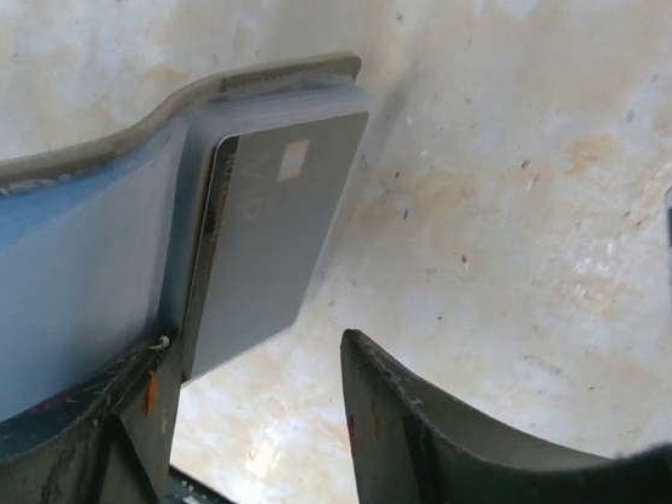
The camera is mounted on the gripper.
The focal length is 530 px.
Need the camera-distance difference: point x=637, y=165 minus point x=351, y=412. In centimeters, please.
5.1 cm
If I'm looking through this camera, how far away is point x=371, y=362 (centimeters)?
11.5 cm
What distance is point x=515, y=84 from the camera at (centimeters)?
17.9 cm
Of point x=188, y=264 and point x=198, y=22, which has the smaller depth?
point x=188, y=264
How far into the scene is point x=315, y=35, counting from the camera (centimeters)?
18.8 cm
How much is the distance from point x=315, y=35 to point x=637, y=165 (centimeters)?
11.4 cm
